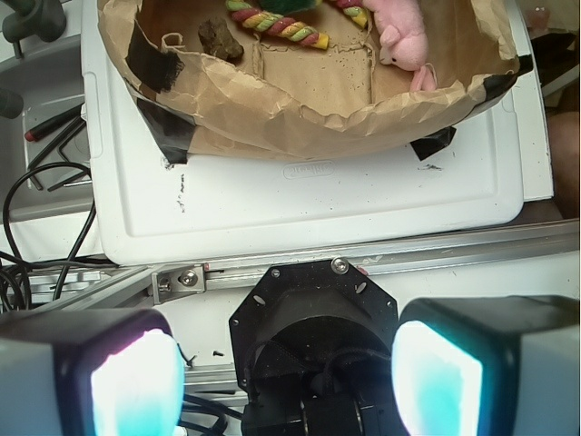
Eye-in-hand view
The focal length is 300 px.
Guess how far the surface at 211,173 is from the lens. 11.6 inches
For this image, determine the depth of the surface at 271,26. 10.4 inches
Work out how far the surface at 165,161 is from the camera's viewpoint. 11.6 inches
